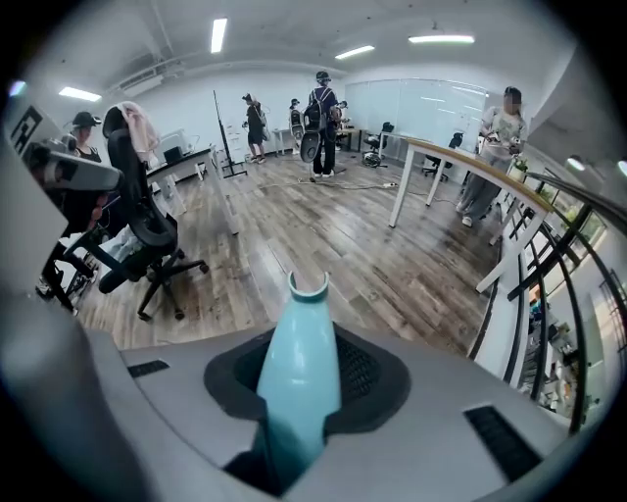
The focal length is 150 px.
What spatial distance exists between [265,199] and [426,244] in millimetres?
1856

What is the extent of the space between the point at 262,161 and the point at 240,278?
367.8cm

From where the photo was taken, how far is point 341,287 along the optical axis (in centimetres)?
88.0

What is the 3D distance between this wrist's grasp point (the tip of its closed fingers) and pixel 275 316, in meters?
0.760

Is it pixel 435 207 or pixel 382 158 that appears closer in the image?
pixel 435 207

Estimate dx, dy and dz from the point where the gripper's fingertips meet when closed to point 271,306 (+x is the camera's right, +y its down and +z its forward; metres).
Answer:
(-0.231, 0.275, 0.704)

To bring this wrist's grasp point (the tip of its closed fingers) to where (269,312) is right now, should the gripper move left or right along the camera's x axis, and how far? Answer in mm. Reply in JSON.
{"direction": "left", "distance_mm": 237}

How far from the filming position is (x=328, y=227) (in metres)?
1.308

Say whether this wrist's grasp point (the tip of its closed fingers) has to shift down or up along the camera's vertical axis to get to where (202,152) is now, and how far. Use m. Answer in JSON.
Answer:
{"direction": "up", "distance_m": 0.721}

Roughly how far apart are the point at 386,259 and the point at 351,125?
209.39 inches

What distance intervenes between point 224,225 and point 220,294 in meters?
0.859

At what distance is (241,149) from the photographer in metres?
3.557

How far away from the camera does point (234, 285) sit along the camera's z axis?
0.913 meters

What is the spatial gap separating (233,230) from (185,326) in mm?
881

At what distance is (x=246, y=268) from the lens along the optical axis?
3.344ft

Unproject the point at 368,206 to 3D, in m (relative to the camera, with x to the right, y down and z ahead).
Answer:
(0.633, -0.492, 1.572)

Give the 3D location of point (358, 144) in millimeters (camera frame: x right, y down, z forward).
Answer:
(1552, -3611, 4315)

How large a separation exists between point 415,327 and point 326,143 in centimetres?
252.0

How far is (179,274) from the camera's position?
977mm

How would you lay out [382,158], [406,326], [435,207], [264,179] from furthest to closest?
[382,158]
[264,179]
[435,207]
[406,326]

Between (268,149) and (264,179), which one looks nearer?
(264,179)

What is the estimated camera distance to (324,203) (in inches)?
64.72

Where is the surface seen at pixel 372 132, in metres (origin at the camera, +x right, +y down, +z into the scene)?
(1.926, -3.763, 3.815)

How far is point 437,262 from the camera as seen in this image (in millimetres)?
968

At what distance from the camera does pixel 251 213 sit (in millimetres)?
1577

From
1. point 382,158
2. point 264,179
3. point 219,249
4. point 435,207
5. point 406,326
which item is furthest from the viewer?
point 382,158

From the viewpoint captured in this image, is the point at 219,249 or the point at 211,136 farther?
the point at 211,136
